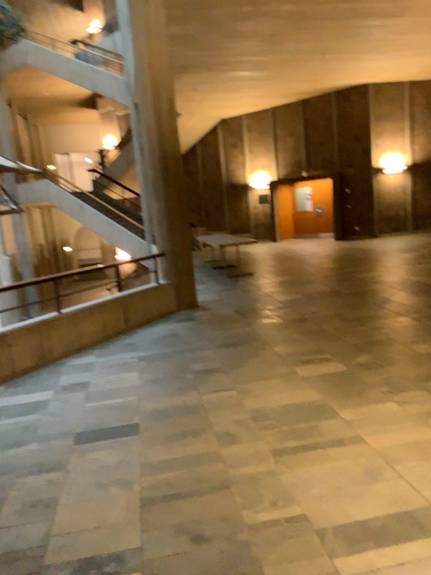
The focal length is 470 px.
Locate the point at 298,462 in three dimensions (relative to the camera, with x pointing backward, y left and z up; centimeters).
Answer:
(-277, -48, -103)

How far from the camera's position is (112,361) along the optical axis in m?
4.99

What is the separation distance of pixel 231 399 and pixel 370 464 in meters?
1.30

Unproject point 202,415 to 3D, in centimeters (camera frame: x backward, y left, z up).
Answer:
(-351, 11, -96)

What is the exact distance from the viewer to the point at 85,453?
3111 millimetres

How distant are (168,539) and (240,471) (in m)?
0.62

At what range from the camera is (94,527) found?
2.38 metres

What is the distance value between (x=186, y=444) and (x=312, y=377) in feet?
4.54

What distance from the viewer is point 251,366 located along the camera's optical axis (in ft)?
14.5

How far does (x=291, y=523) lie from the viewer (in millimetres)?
2268

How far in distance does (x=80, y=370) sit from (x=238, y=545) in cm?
306

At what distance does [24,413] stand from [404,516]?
115 inches

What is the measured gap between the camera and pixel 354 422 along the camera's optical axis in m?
3.19

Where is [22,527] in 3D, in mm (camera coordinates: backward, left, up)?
(-2430, 992, -1238)

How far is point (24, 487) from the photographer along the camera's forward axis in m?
2.79

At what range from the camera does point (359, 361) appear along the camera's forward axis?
4.26 m

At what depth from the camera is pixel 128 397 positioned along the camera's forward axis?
399cm
